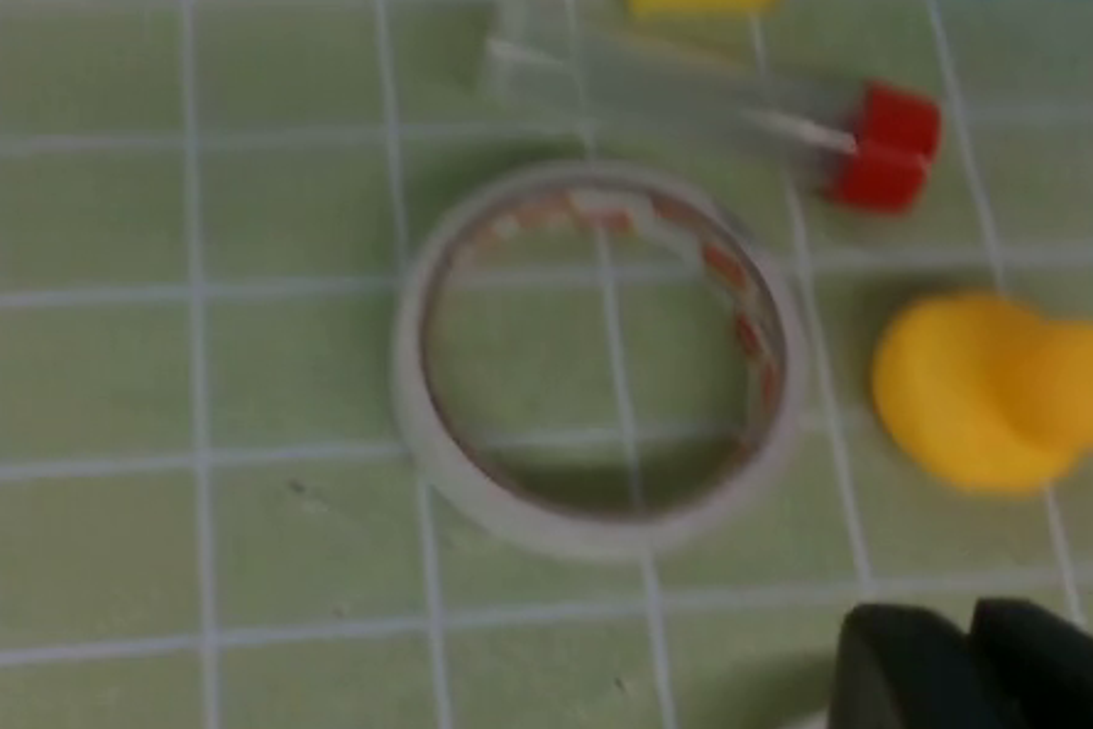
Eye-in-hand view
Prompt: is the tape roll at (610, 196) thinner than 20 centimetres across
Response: Yes.

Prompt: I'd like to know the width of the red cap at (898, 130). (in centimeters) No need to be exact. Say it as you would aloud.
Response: Two centimetres.

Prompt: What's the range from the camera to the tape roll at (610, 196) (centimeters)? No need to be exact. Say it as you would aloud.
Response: Thirty-five centimetres.

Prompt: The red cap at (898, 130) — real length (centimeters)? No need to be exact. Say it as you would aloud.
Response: Three centimetres.

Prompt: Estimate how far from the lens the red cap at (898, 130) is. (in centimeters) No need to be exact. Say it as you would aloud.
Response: Thirty-five centimetres.

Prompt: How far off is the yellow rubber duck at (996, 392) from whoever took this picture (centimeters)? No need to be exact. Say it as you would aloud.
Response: Thirty-three centimetres.

